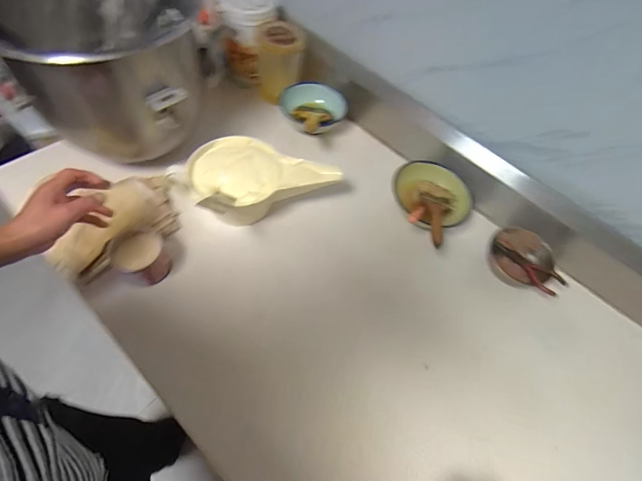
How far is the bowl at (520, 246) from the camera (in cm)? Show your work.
Endpoints: (488, 255), (551, 255)
Actual span ≈ 12.8 cm
Span in pixels = 551 − 488 = 63 px
Focal length ≈ 350 px
Depth = focal length × actual span ÷ span in pixels = 350 × 12.8 ÷ 63 = 71.1 cm
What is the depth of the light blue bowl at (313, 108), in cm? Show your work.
Endpoints: (279, 108), (348, 108)
Actual span ≈ 17.2 cm
Span in pixels = 348 − 279 = 69 px
Depth = focal length × actual span ÷ span in pixels = 350 × 17.2 ÷ 69 = 87.2 cm
